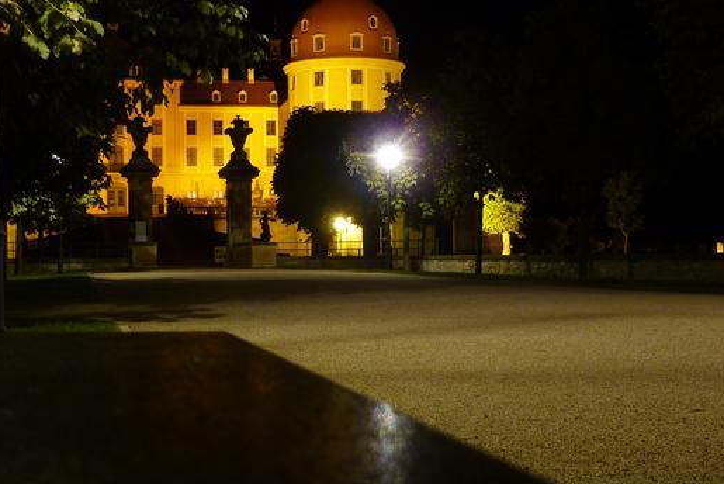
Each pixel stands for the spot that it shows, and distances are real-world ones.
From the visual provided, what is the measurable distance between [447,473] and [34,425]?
473 millimetres

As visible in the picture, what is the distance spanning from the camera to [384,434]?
1.35m

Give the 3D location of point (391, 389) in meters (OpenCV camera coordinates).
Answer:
(0.24, 1.21, 9.49)

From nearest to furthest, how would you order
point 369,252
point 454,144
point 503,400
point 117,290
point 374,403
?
point 374,403 < point 503,400 < point 117,290 < point 454,144 < point 369,252

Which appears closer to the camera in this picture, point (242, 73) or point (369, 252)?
point (242, 73)

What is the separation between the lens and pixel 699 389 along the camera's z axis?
9.55 meters

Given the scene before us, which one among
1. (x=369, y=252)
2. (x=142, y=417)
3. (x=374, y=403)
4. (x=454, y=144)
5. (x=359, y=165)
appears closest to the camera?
(x=142, y=417)

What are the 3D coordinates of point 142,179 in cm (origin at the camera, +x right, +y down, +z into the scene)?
(-1122, -320, 5848)

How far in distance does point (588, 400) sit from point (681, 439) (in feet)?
5.99

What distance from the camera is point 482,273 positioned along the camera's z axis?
156 feet

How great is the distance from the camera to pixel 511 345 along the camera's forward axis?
536 inches

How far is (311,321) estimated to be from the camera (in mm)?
17396

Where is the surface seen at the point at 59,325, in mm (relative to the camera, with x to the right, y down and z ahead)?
(-3810, 1054, 14291)

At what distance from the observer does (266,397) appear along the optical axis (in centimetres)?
163

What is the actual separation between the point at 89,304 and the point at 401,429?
64.9 ft

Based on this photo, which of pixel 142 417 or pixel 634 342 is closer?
pixel 142 417

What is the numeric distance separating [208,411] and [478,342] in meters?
12.7

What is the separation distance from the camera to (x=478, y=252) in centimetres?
4380

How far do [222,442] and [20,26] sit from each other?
10.4 m

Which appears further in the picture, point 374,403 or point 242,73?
point 242,73

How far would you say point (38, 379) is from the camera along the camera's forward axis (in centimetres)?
173

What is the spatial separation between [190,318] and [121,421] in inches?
628

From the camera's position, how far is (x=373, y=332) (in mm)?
15373
